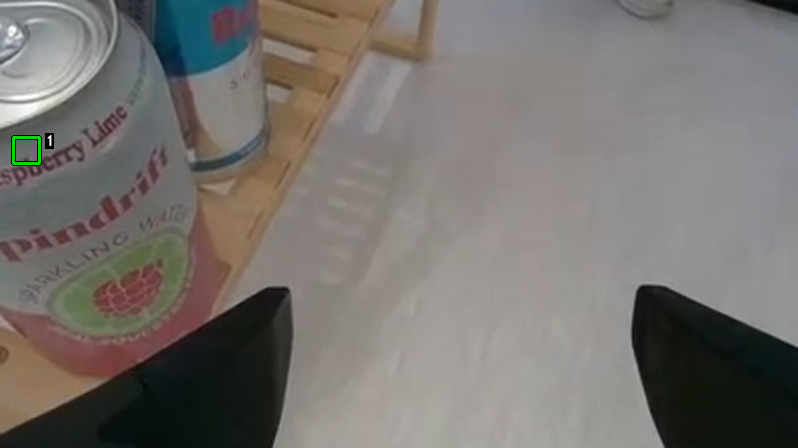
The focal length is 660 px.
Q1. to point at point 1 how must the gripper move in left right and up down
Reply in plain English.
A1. 8.1 cm to the left and 2.1 cm up in the gripper frame.

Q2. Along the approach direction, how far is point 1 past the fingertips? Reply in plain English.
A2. Around 2.5 cm to go.

